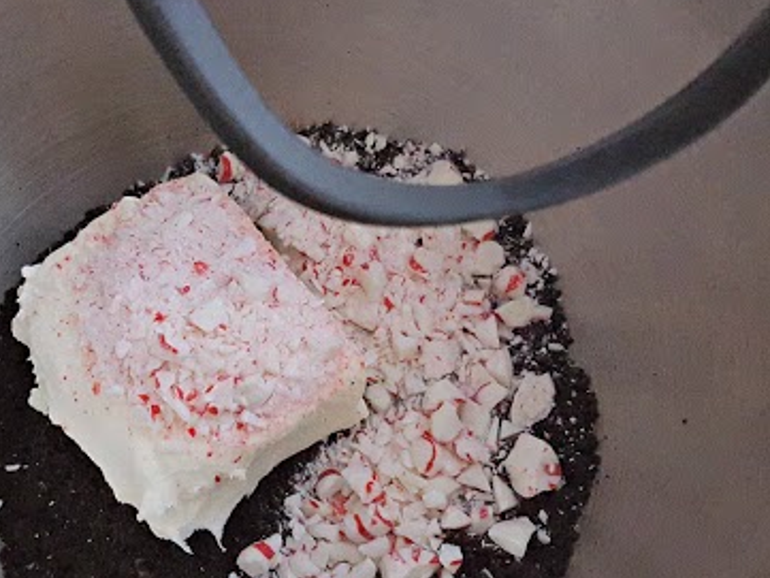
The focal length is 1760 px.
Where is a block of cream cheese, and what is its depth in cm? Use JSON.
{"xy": [184, 355], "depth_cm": 43.5}
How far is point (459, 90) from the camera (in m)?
0.476
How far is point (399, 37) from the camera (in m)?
0.471
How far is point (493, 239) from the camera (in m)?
0.482
